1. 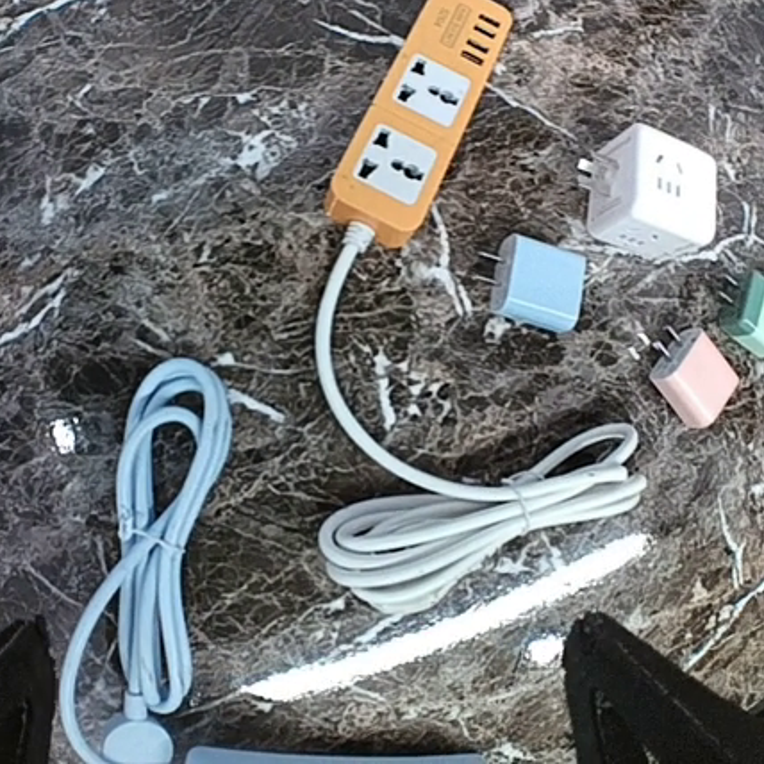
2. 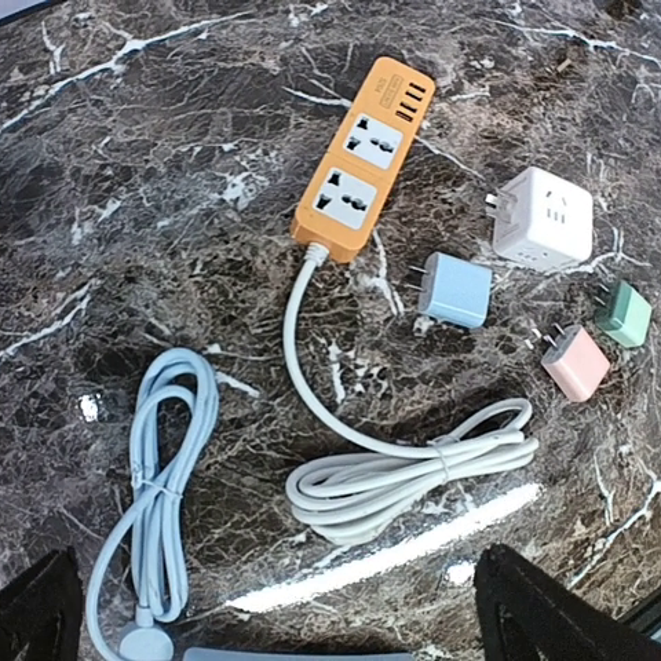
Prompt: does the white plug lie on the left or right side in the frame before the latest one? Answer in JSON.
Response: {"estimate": "right"}

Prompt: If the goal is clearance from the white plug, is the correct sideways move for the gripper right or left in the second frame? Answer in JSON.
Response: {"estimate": "left"}

